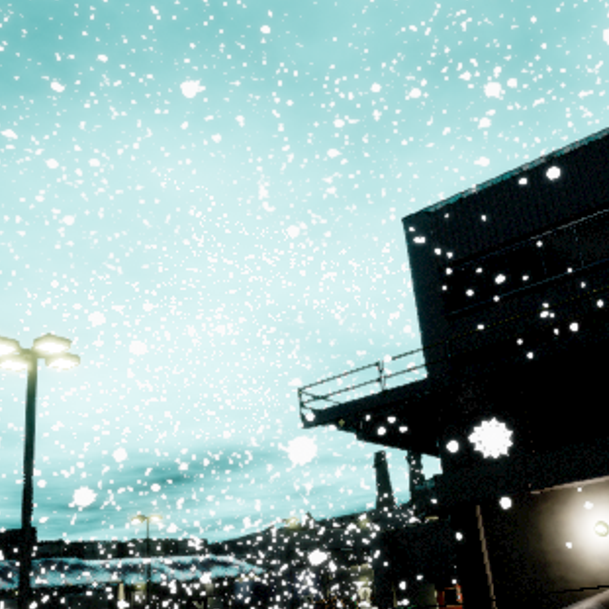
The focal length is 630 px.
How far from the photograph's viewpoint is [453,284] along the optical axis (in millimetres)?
21172

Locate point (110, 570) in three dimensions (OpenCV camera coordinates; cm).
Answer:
(-1785, 2543, 5934)

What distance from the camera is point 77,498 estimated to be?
3.13 m

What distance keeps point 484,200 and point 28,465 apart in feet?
52.2

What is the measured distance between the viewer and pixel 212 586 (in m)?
70.3

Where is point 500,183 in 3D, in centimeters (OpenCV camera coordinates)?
(672, -397, 2109)

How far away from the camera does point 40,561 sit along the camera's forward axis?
50.6 metres

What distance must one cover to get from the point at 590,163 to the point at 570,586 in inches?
504

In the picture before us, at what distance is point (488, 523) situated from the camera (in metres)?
17.7

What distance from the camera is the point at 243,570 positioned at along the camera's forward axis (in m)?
68.1

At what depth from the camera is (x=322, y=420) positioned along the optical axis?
1871 centimetres

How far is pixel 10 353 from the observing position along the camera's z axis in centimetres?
1880

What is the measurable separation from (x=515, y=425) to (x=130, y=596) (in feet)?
188

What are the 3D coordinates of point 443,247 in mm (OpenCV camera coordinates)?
(4960, -1847, 21728)

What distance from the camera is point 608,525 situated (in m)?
15.6

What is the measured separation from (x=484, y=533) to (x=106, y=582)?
39.0 meters
